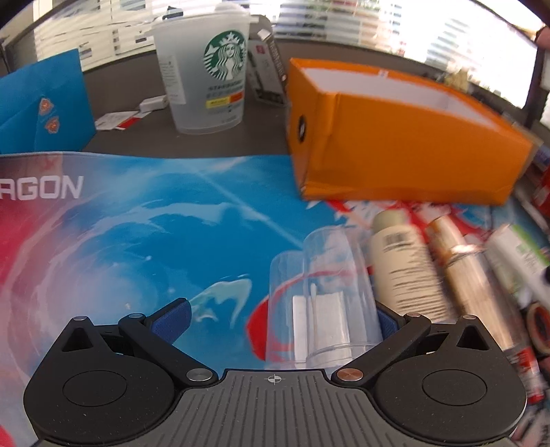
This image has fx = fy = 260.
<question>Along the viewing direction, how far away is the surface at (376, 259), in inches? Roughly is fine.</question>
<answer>6 inches, roughly.</answer>
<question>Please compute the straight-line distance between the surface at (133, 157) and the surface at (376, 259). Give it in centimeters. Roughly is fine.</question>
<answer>The distance is about 28 centimeters.</answer>
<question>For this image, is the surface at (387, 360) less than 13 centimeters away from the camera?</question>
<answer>yep</answer>
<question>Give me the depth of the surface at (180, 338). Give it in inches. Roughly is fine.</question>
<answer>6 inches, roughly.</answer>
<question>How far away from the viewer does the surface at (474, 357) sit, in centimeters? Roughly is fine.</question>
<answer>The surface at (474, 357) sits about 5 centimeters away.</answer>
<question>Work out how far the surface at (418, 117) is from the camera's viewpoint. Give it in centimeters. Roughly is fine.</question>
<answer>It's 17 centimeters away.</answer>
